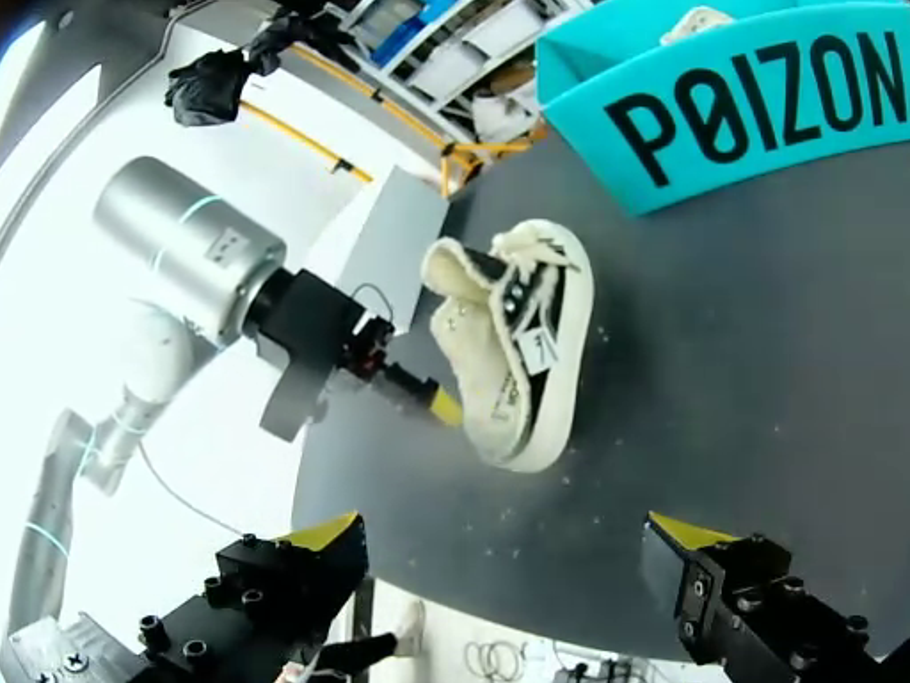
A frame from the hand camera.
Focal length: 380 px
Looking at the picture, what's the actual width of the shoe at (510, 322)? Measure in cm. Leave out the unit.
12.2

